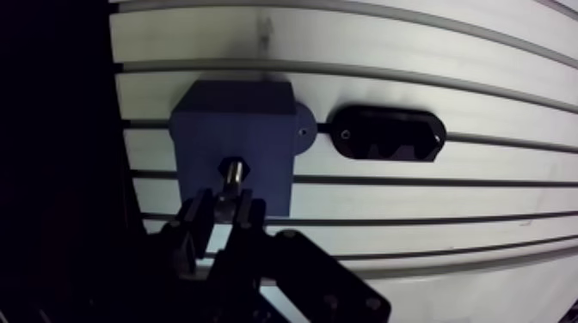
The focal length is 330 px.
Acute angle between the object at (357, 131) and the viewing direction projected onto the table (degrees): 86°
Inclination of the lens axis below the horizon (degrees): 60°
